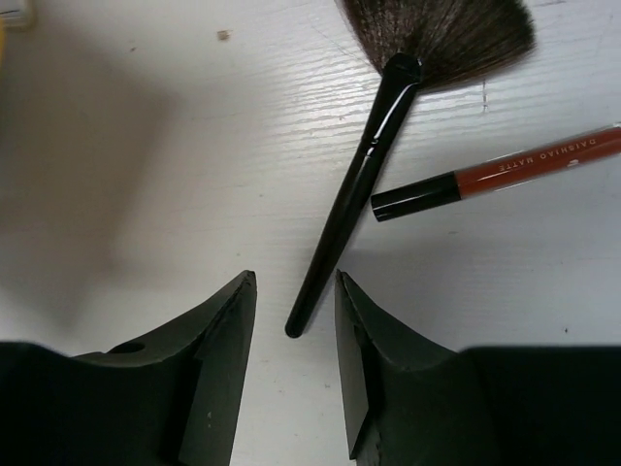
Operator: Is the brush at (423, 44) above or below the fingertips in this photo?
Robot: above
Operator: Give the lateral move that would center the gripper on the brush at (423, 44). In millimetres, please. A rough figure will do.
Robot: right: 52mm
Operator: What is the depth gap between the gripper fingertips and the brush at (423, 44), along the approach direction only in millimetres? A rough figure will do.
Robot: 79mm
